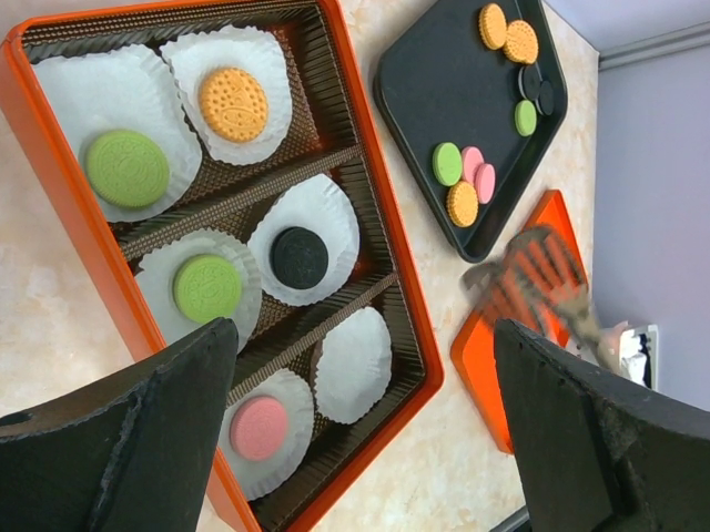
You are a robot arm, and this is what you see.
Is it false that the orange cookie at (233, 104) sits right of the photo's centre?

yes

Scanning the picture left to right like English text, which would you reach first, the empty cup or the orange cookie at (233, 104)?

the orange cookie

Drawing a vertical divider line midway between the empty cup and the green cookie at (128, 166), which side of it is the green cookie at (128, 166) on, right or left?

left

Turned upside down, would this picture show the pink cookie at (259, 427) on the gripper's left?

no

